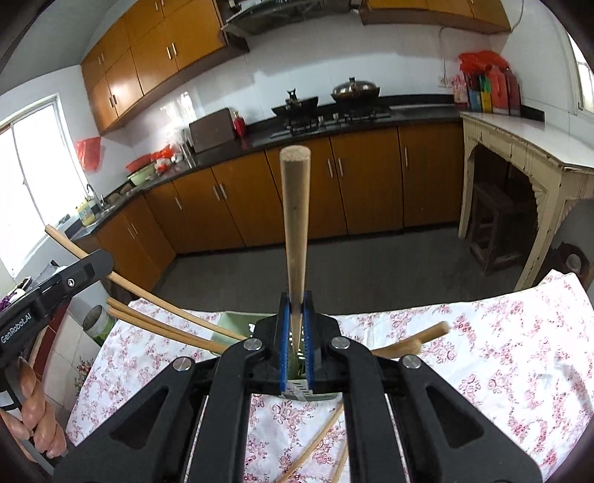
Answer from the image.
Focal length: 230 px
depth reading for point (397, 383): 61 millimetres
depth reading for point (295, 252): 75 millimetres
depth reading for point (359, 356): 71 millimetres
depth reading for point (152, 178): 1694 millimetres
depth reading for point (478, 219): 960 millimetres
